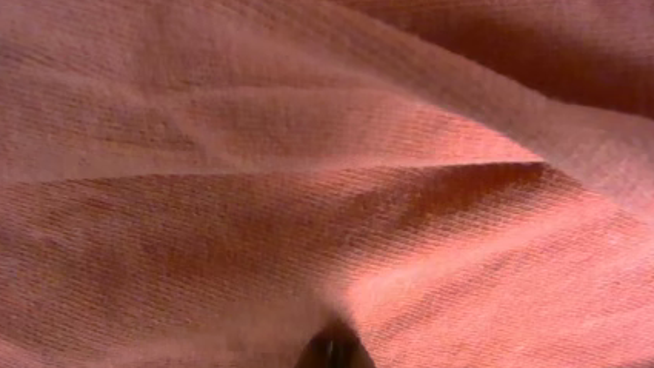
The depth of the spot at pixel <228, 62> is 7.4 centimetres.
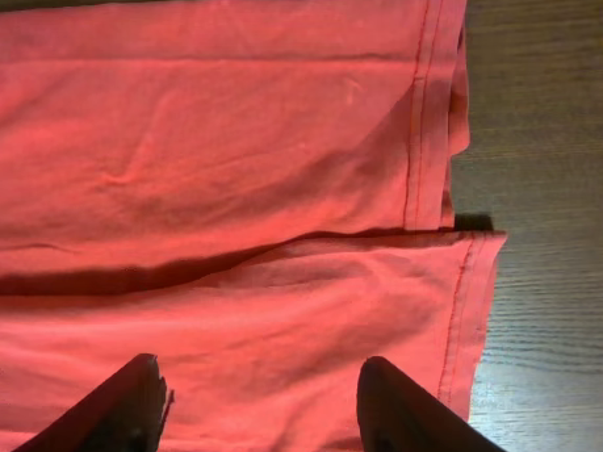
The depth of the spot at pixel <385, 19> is 21.6 centimetres.
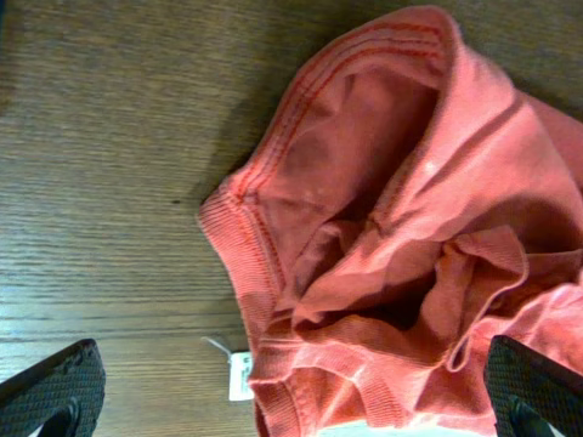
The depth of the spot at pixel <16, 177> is 13.4 centimetres.
